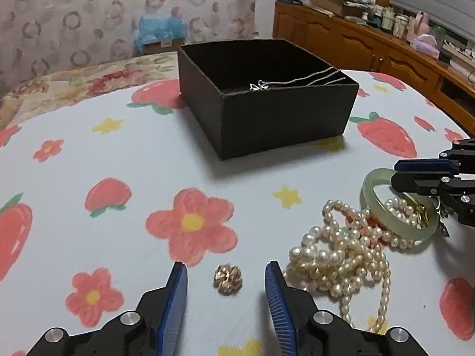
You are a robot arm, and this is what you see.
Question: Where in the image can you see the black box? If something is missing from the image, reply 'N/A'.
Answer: column 266, row 102

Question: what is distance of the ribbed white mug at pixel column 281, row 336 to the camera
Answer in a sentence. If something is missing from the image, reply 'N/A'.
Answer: N/A

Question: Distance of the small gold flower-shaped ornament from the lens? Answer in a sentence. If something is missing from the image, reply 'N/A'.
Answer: From the viewpoint of this photo, the small gold flower-shaped ornament is 13.5cm away.

